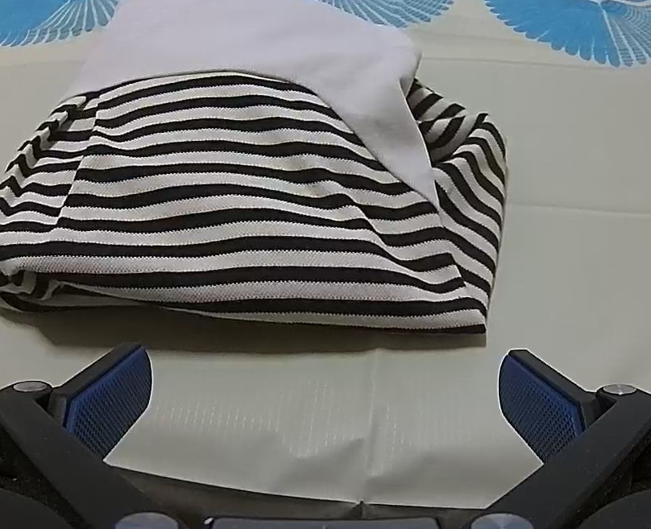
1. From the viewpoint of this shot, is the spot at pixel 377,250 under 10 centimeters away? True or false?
false
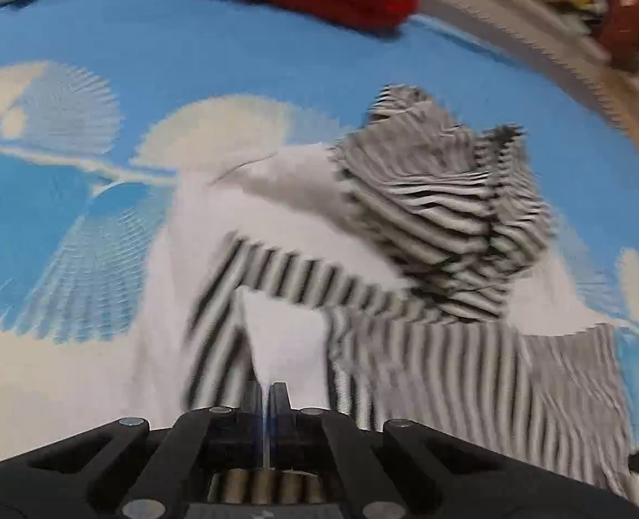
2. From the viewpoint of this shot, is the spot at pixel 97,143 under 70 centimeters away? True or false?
true
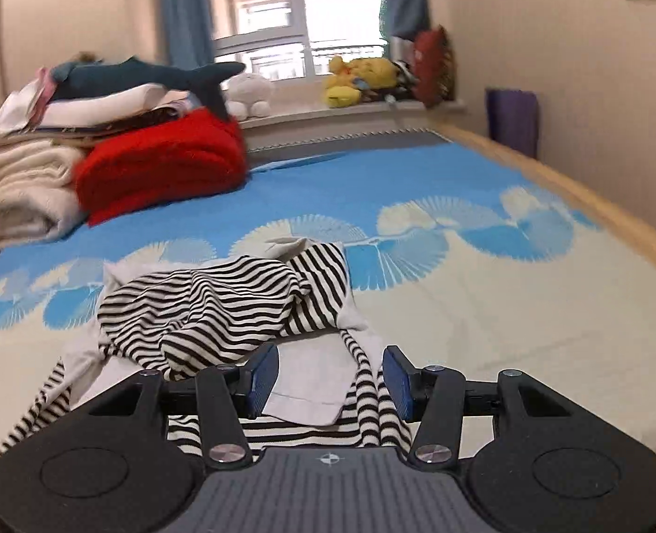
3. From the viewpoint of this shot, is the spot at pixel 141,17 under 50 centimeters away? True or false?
false
